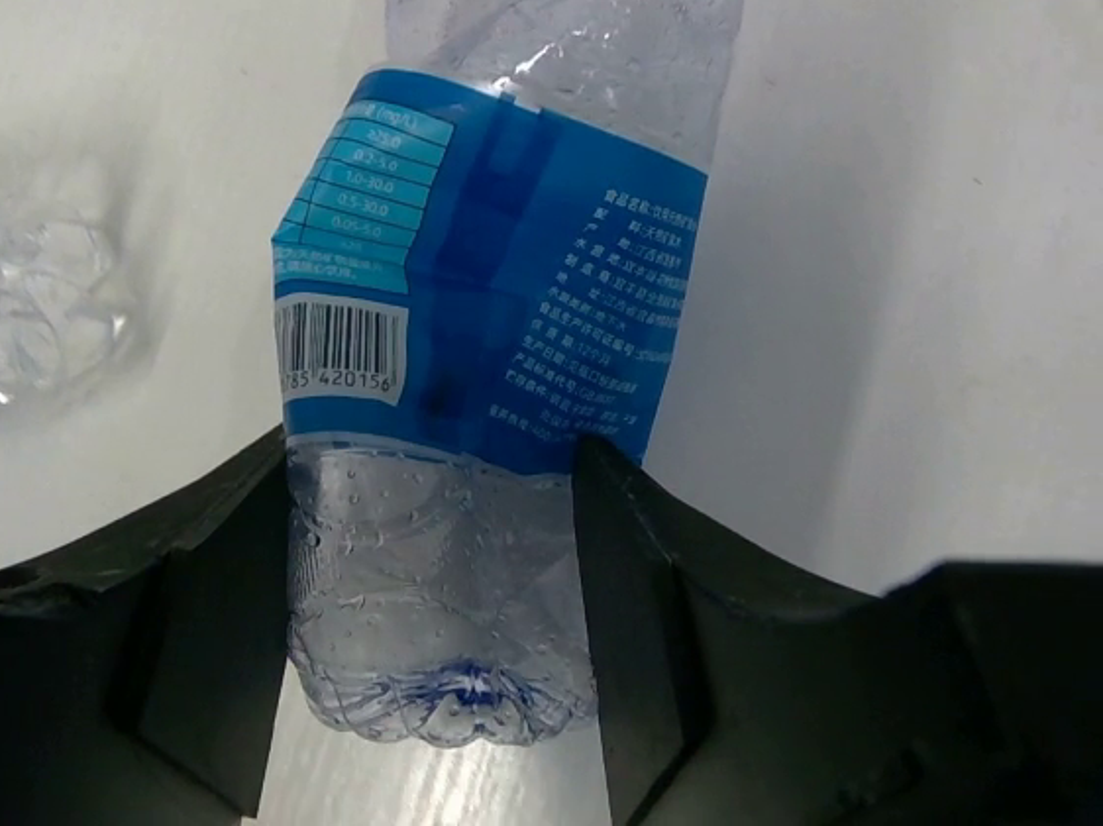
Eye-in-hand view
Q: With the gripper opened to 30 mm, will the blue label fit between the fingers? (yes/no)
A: no
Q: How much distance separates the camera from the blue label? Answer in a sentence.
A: Seen from the camera, the blue label lies at a depth of 124 mm.
